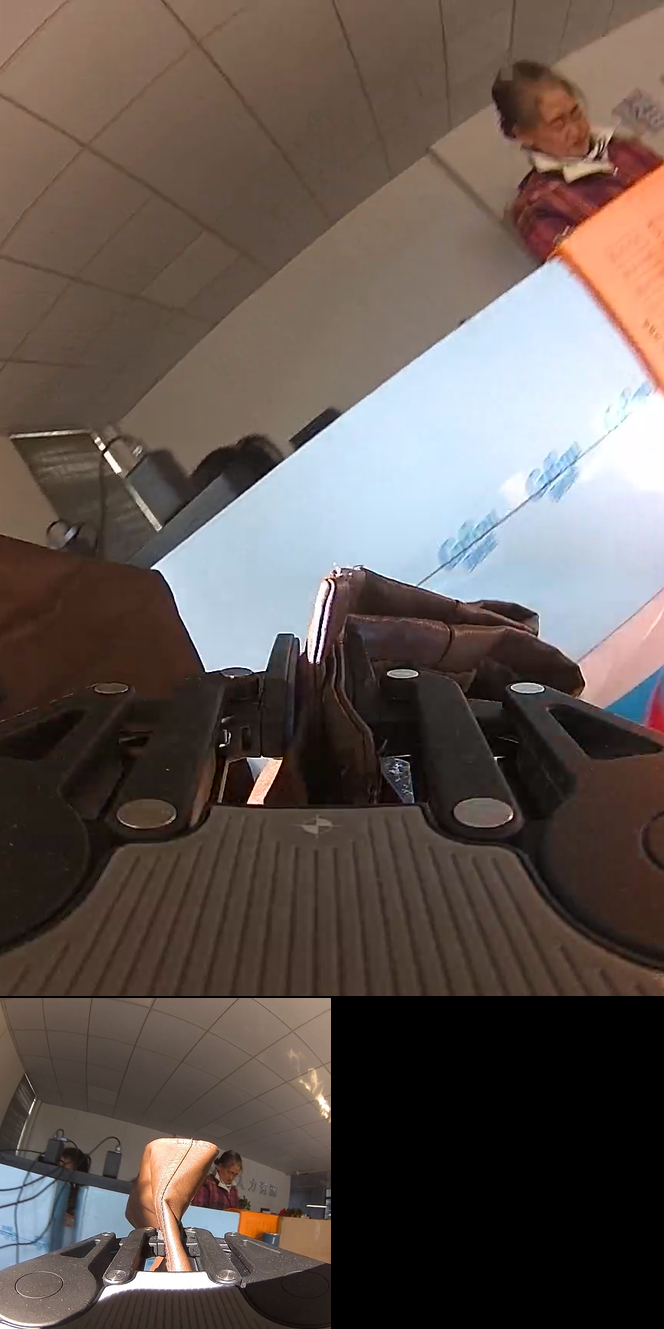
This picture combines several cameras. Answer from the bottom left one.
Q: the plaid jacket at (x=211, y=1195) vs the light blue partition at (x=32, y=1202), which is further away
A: The plaid jacket, it's more distant.
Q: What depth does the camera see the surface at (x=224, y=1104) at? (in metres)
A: Close to 2.82 m.
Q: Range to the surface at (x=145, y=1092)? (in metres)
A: It's 2.91 m away.
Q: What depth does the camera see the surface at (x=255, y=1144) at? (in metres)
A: The surface at (x=255, y=1144) sits about 4.01 m away.
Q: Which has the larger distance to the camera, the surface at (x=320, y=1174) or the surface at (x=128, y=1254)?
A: That would be the surface at (x=320, y=1174).
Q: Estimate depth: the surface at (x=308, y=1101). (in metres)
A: It's 2.03 m away.
